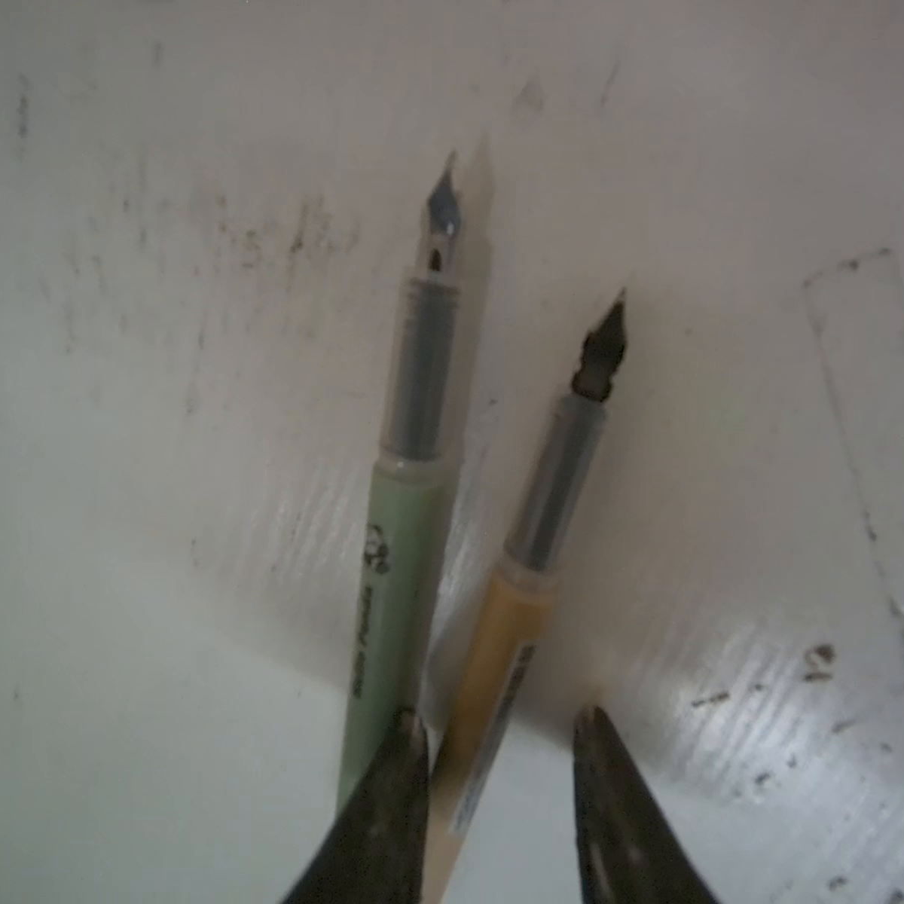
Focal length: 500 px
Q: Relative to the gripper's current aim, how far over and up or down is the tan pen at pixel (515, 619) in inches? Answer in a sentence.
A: To line the gripper up with the tan pen at pixel (515, 619), it should move 0.1 inches right and 1.0 inches up.
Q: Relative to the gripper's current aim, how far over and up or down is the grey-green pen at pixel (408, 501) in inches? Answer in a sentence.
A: To line the gripper up with the grey-green pen at pixel (408, 501), it should move 0.6 inches left and 1.7 inches up.
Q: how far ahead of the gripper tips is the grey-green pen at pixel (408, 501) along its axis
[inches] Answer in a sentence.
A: The grey-green pen at pixel (408, 501) lies ahead of the gripper tips, along the gripper axis, by 0.4 inches.
